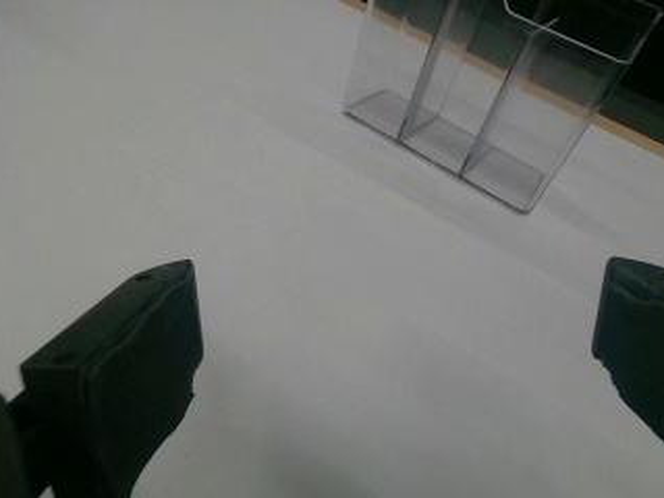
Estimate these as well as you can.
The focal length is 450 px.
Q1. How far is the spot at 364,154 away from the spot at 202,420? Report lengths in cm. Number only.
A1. 16.5

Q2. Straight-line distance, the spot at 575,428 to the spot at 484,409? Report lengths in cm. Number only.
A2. 3.5

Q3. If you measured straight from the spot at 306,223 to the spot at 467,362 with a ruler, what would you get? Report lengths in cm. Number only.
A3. 8.8

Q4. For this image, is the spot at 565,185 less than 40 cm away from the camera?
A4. yes

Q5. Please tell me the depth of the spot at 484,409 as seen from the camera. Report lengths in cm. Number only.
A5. 15.2

